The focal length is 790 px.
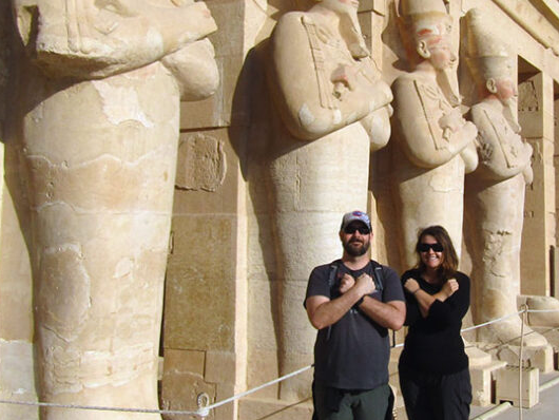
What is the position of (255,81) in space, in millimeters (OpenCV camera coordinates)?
(-136, -744, 4613)

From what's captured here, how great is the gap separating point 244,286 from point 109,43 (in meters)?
1.87

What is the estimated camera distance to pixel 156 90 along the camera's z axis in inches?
136

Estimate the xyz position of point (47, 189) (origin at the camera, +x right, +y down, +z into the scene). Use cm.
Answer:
(-91, -9, 329)

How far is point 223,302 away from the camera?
4.54 m

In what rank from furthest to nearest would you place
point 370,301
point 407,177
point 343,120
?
1. point 407,177
2. point 343,120
3. point 370,301

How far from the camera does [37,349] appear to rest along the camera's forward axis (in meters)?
3.35

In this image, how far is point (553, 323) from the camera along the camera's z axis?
24.5ft

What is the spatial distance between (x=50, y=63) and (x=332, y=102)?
1.63m

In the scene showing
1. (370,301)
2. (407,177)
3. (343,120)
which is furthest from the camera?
(407,177)

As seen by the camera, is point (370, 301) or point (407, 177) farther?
point (407, 177)

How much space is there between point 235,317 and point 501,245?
320 cm

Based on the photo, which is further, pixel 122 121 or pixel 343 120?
pixel 343 120

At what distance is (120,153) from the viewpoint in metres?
3.33

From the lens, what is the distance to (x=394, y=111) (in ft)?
18.7

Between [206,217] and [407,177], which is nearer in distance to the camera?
[206,217]

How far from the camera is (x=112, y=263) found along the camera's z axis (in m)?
3.33

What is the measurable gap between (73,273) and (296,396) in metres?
1.65

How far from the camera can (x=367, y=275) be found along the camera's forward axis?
2.97 metres

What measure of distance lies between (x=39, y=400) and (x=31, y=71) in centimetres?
132

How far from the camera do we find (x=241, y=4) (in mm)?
4587

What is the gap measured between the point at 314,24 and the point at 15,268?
2049mm

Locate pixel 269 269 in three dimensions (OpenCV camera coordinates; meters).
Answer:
(-0.05, 0.33, 4.56)
